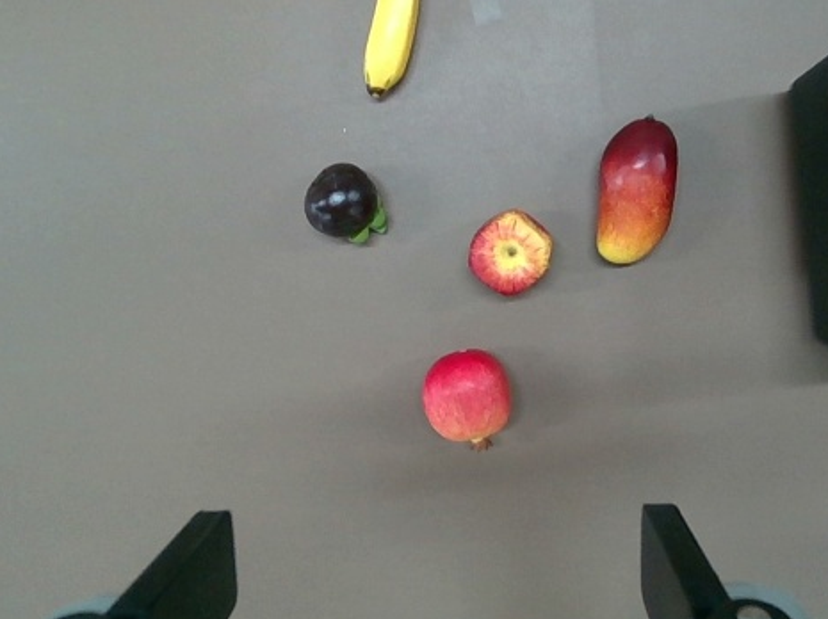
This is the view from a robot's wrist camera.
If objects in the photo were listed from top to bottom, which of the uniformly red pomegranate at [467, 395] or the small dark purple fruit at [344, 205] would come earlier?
The small dark purple fruit.
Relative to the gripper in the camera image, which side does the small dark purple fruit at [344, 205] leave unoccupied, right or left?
Right.
